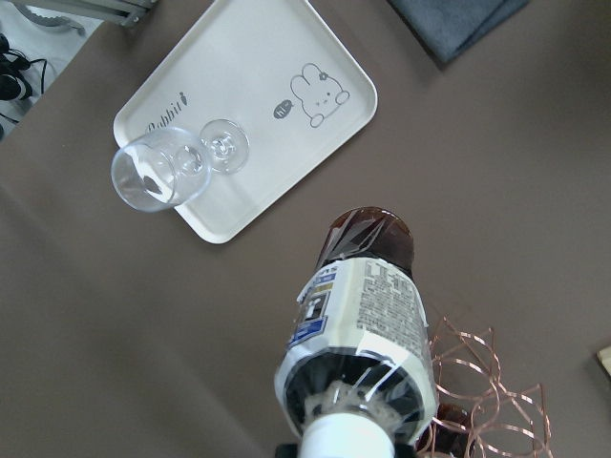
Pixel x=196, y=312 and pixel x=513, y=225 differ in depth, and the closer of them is pixel x=513, y=225.
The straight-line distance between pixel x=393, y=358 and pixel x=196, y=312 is 21.8 in.
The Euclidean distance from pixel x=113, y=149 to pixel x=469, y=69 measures 18.6 in.
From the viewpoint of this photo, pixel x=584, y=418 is 23.6 in away.
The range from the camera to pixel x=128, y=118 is 23.4 in.
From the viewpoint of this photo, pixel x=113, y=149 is 24.2 in away.
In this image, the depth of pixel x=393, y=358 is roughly 6.4 in.
